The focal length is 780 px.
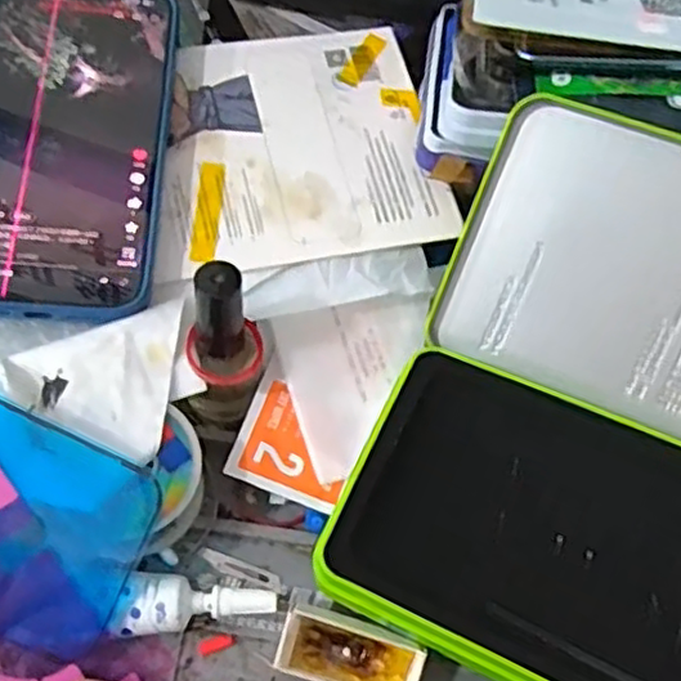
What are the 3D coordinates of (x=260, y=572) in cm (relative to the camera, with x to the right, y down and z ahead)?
(-3.1, 8.8, 28.8)

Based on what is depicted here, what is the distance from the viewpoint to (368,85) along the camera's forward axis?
368 millimetres

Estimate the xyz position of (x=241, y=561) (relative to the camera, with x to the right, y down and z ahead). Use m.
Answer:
(-0.038, 0.085, 0.292)

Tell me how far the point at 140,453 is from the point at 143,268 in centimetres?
7.5

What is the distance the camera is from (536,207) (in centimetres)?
30.6

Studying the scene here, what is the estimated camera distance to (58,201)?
0.30 meters

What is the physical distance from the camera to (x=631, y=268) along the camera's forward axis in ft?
0.99

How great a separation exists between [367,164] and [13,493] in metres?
0.20

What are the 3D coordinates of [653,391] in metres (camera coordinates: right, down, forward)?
(0.117, 0.020, 0.306)

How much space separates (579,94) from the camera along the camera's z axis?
0.31 metres

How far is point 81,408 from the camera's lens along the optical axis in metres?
0.27

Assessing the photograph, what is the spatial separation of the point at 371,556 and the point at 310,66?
22.4 centimetres

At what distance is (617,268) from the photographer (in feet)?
1.00

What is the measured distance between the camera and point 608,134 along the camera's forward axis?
0.965ft

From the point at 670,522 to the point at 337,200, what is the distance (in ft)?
0.59

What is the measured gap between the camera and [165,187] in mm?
323

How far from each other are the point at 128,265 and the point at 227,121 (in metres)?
0.09
